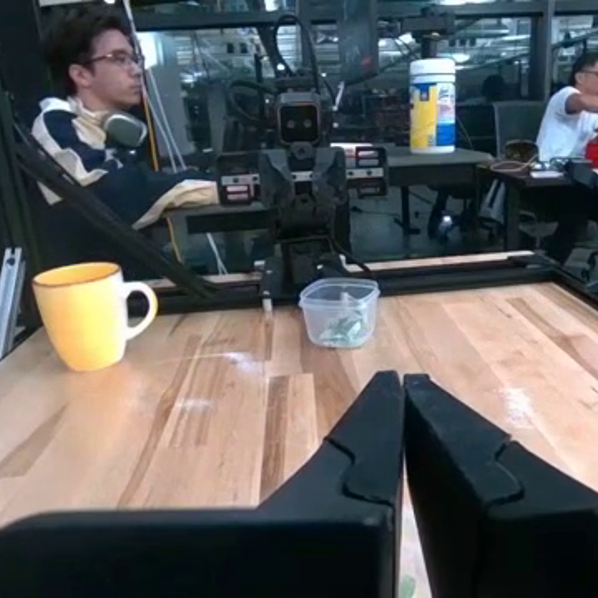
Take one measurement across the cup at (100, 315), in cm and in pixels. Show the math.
Physical size ≈ 11.6 cm
Edge pixels: (85, 263), (114, 362)
Size in the image = √((114 − 85)² + (362 − 263)²) = 103 px
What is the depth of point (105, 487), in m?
0.397
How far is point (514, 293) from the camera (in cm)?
75.7
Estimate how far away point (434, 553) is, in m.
0.081
